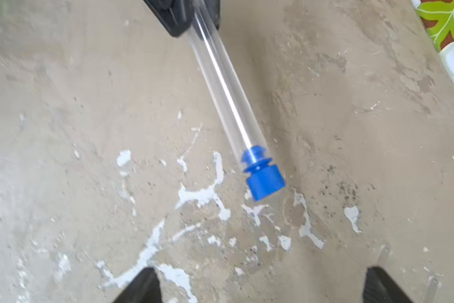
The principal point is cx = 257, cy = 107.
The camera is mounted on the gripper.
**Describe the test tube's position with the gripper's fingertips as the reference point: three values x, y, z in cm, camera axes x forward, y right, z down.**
(4.7, -1.5, -5.4)

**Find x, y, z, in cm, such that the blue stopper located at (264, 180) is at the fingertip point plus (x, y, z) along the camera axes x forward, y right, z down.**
(3.5, 0.1, -2.2)

